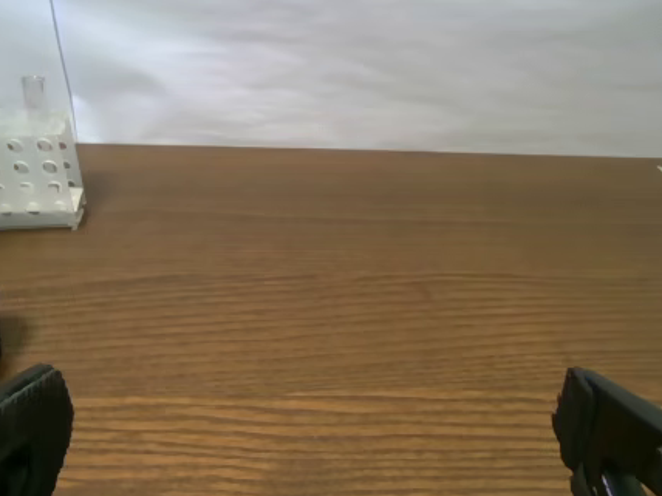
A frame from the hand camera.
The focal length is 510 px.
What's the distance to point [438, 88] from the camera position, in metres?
~0.61m
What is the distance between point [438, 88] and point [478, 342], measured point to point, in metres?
~0.35m
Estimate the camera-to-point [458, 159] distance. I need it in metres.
~0.63m
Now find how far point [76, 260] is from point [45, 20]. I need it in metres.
~0.29m
